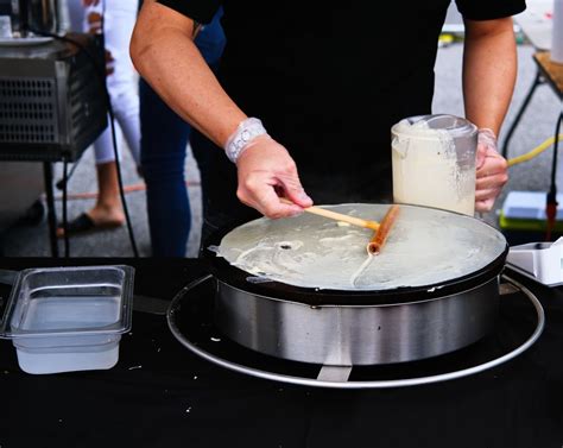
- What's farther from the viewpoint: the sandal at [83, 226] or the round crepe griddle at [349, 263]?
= sandal
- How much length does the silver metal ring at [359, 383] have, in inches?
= 17.3
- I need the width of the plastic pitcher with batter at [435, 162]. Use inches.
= 4.9
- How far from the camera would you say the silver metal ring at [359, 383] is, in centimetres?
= 185.2
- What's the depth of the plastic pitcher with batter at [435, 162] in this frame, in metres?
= 2.142
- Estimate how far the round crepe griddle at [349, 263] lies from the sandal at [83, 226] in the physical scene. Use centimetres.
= 294.0
